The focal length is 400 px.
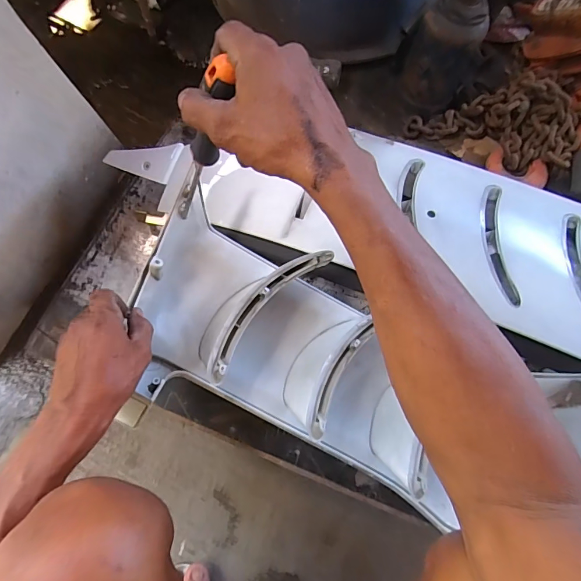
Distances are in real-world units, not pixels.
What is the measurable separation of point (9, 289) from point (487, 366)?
66.2cm

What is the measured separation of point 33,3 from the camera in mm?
841

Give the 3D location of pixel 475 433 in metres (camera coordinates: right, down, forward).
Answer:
(0.106, 0.082, 0.233)

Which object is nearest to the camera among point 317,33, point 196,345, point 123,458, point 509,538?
point 509,538

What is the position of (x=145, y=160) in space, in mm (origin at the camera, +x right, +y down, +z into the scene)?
(-221, -199, 591)

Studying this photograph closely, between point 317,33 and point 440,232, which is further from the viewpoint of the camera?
point 317,33

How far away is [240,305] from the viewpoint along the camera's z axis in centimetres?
49.3

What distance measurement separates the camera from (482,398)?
0.229 meters

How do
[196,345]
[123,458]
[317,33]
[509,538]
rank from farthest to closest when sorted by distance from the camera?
1. [317,33]
2. [123,458]
3. [196,345]
4. [509,538]

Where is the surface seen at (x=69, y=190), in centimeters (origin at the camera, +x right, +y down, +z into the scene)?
(-36.3, -16.6, 64.0)

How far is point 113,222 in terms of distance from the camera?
0.629 meters

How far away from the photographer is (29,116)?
1.814ft

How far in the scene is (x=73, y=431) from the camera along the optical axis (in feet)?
1.122

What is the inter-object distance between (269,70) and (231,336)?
312mm

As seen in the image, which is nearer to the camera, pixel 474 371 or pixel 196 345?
pixel 474 371

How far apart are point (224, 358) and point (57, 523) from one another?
24.4 centimetres

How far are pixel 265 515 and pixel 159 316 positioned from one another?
0.319 meters

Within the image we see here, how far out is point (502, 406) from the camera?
225mm

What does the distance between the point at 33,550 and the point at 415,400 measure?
238 mm

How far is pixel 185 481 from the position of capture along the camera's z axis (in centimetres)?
58.6

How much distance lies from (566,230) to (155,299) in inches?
23.84

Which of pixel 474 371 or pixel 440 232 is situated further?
pixel 440 232

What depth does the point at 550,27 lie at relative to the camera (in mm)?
734
